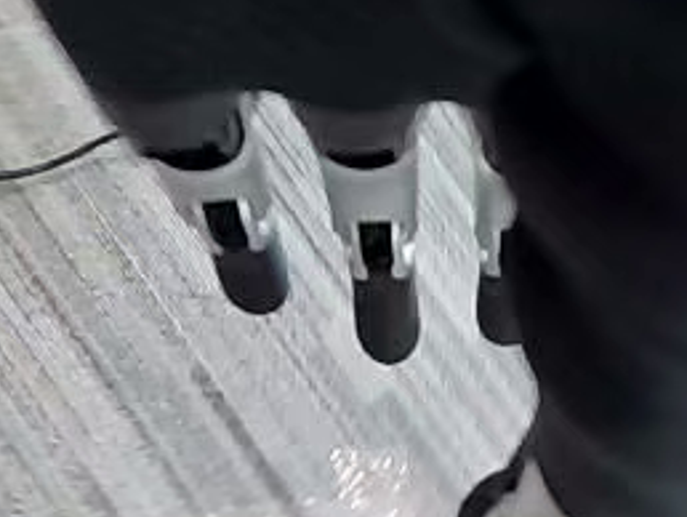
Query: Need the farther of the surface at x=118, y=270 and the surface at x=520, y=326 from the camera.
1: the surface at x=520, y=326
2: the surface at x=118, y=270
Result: 2: the surface at x=118, y=270
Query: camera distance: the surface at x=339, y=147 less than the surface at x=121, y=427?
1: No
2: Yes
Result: 2: Yes
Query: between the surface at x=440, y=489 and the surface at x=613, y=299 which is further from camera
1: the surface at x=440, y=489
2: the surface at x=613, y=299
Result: 1: the surface at x=440, y=489
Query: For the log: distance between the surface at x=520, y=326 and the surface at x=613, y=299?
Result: 1.3cm
